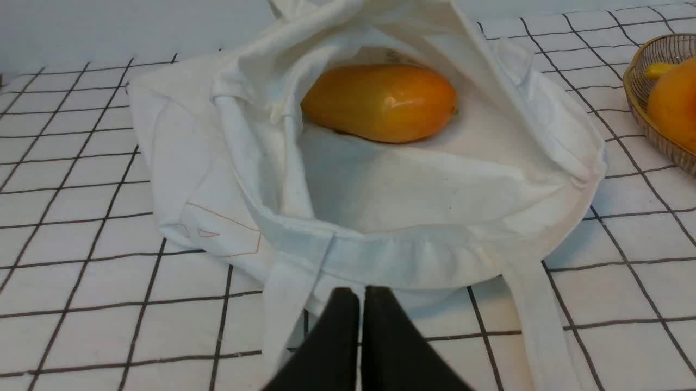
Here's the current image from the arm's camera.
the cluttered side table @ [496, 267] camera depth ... not visible
the point at [617, 159] farther than the point at [205, 340] by ... 9.8 centimetres
mango (x, y) ... [381, 100]
more distant of the off-white tote bag @ [423, 201] / the point at [433, 344] ... the off-white tote bag @ [423, 201]
